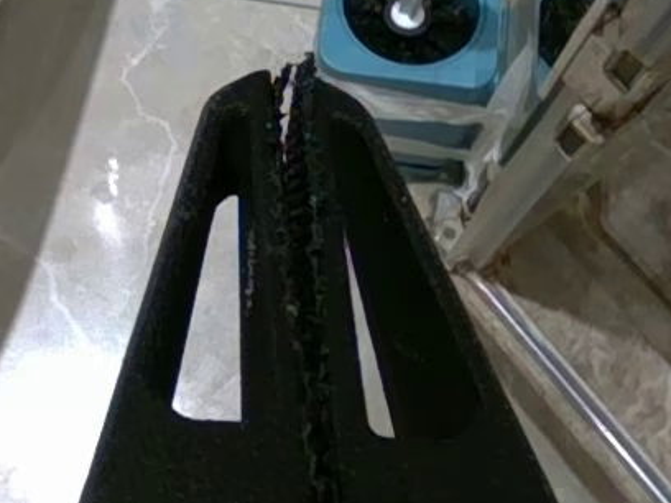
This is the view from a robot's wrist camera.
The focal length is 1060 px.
<question>Give the depth of the point at (341, 45) relative to the camera.
A) 15.7 in
B) 23.6 in</question>
<answer>B</answer>
<question>Say the depth of the point at (482, 280).
A) 27.1 in
B) 17.0 in</question>
<answer>A</answer>
<question>depth of the point at (586, 278)
A) 58.0 in
B) 27.6 in</question>
<answer>B</answer>
<question>Is it the point at (55, 293) or the point at (362, 35) that's closer to the camera?
A) the point at (55, 293)
B) the point at (362, 35)</question>
<answer>B</answer>
<question>The point at (606, 318) is how far from the camera?
A) 12.5 in
B) 27.2 in</question>
<answer>B</answer>
<question>What is the depth value of the point at (584, 395)?
A) 126.4 in
B) 75.1 in
C) 44.7 in
D) 26.6 in</question>
<answer>D</answer>
<question>Please compute the straight-line distance between the point at (362, 35) and the point at (55, 293).
A) 86.4 in
B) 21.7 in
C) 43.3 in
D) 10.9 in</question>
<answer>D</answer>
